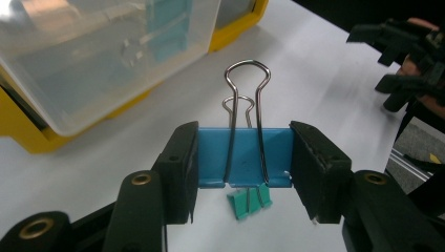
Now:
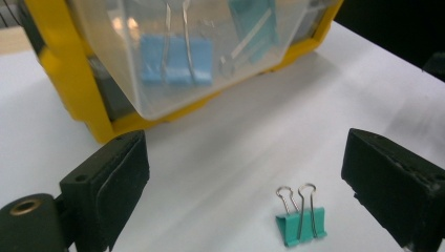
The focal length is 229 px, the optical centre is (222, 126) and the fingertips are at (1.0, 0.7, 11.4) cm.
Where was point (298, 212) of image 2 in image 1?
[245, 189]
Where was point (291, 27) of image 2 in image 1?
[212, 16]
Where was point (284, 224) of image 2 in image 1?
[233, 201]
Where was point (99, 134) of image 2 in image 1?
[30, 145]
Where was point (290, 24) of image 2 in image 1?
[210, 14]
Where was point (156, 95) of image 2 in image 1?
[79, 102]
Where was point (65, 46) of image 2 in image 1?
out of view
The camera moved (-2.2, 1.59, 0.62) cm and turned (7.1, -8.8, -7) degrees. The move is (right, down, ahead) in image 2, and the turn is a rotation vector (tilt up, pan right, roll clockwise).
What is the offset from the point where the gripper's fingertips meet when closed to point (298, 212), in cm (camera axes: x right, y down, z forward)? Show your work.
Match in image 1: (245, 189)
Lens distortion: small
Corrected for the turn = (245, 189) rotated by (-7.1, 8.8, 7) degrees = (273, 228)
Disparity in x = 273 - 298 = -25 px
Pixels from centre = 273 - 222 = 51 px
Depth = (focal length · move right - pixels from centre · move ahead) / disparity = (229 · (-2.2) - 51 · 0.62) / (-25) = (-503.8 - 31.62) / (-25) = -535.42 / (-25) = 21.4 cm
Right of the camera = (x - centre x) · depth / focal length = (298 - 222) · 21.4 / 229 = 7.1 cm
Down from the camera = (y - centre y) · depth / focal length = (212 - 126) · 21.4 / 229 = 8.0 cm
Offset = (right, down, depth) - fingertips = (7.1, 8.0, 21.4) - (1.0, 0.7, 11.4) = (6.1, 7.3, 10.0) cm
If I closed now, would that point be between the fingertips? no
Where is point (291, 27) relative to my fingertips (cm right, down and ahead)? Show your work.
Match in image 1: (212, 16)
Lens distortion: small
Corrected for the turn = (212, 16) rotated by (-7.1, 8.8, 7) degrees = (258, 50)
Disparity in x = 258 - 291 = -33 px
Pixels from centre = 258 - 222 = 36 px
Depth = (focal length · move right - pixels from centre · move ahead) / disparity = (229 · (-2.2) - 36 · 0.62) / (-33) = (-503.8 - 22.32) / (-33) = -526.12 / (-33) = 15.9 cm
Right of the camera = (x - centre x) · depth / focal length = (291 - 222) · 15.9 / 229 = 4.8 cm
Down from the camera = (y - centre y) · depth / focal length = (27 - 126) · 15.9 / 229 = -6.9 cm
Offset = (right, down, depth) - fingertips = (4.8, -6.9, 15.9) - (1.0, 0.7, 11.4) = (3.8, -7.6, 4.5) cm
If I closed now, would that point be between the fingertips? no
